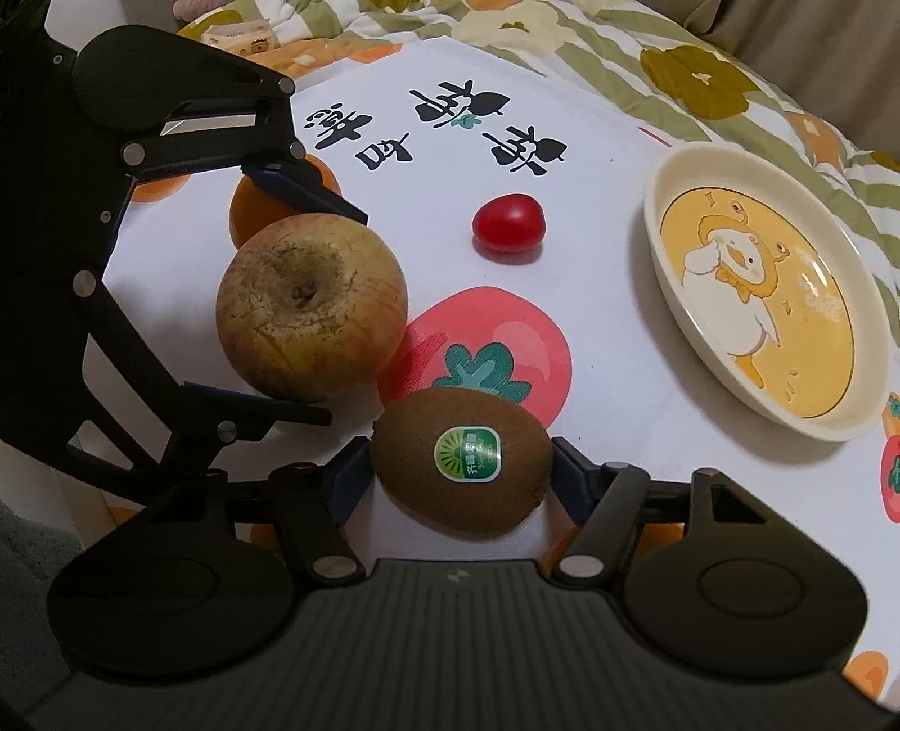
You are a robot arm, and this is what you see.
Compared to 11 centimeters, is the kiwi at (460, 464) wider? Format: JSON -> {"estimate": false}
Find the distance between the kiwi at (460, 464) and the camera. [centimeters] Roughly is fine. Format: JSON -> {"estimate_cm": 11}
